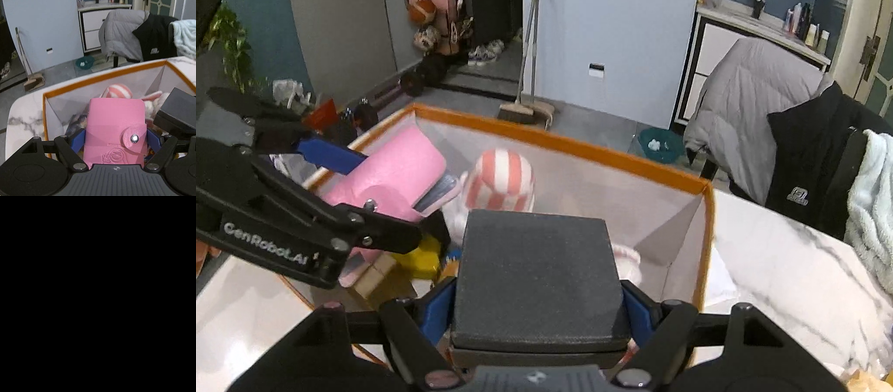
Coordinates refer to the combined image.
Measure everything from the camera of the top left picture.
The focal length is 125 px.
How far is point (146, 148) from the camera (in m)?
0.123
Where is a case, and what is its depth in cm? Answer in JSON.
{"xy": [183, 112], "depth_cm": 15.4}
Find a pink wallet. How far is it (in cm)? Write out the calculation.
Location: (116, 122)
Edge pixels: (85, 133), (146, 133)
Apparent size = 146 − 85 = 61 px
Physical size ≈ 6.7 cm
Distance = focal length × physical size ÷ apparent size = 125 × 6.7 ÷ 61 = 13.7 cm
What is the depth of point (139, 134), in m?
0.127
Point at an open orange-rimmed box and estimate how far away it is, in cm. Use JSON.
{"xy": [179, 73], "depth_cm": 26.2}
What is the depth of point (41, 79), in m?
1.473
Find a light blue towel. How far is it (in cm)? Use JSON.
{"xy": [191, 38], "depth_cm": 50.4}
